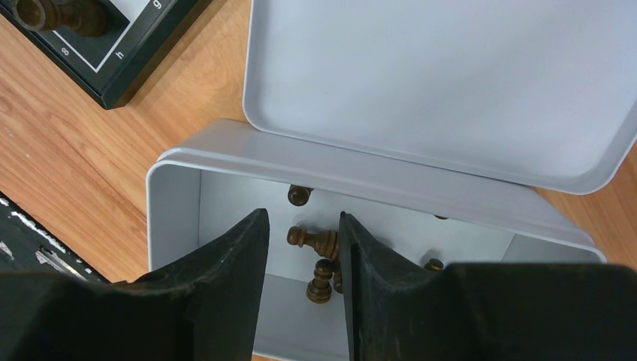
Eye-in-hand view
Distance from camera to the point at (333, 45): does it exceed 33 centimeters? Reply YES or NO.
NO.

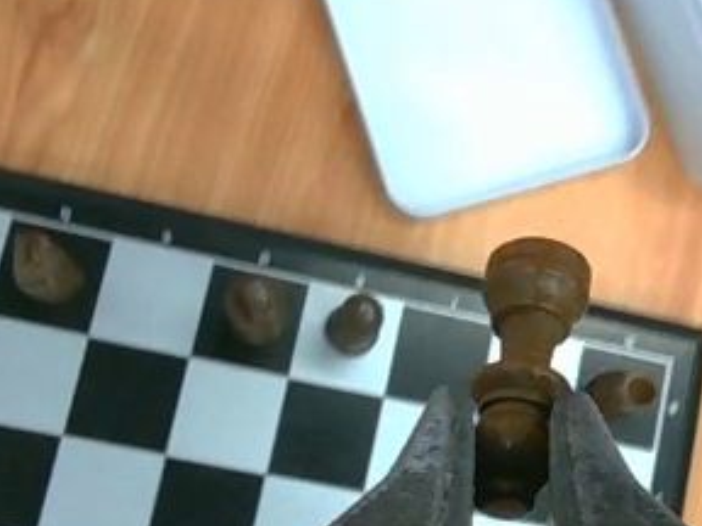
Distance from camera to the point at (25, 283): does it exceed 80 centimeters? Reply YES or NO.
NO.

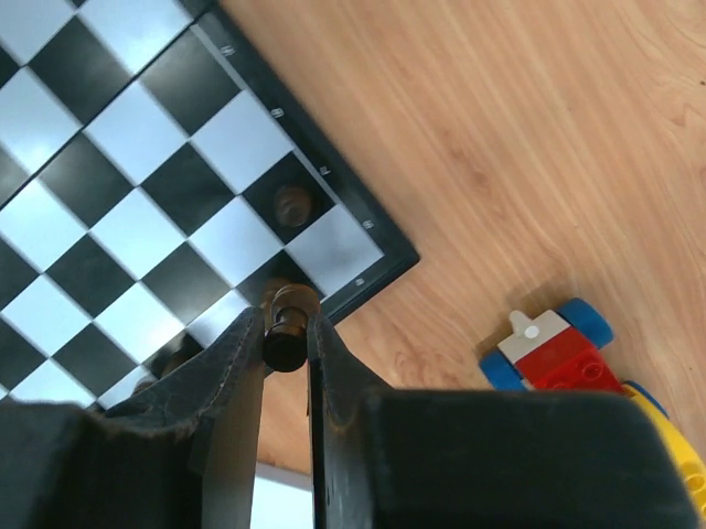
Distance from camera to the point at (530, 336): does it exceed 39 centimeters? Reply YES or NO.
NO.

